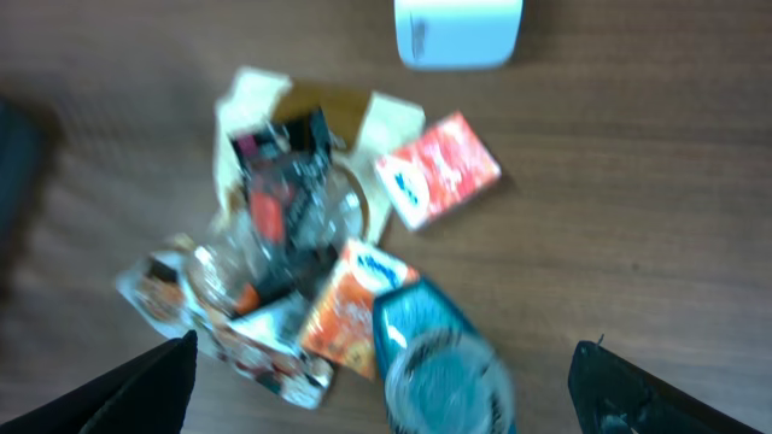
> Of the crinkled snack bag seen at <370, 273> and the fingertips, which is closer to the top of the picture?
The crinkled snack bag seen at <370, 273>
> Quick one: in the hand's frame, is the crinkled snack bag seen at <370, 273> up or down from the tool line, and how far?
Down: 6.1 cm
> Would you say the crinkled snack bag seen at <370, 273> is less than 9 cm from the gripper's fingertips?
No
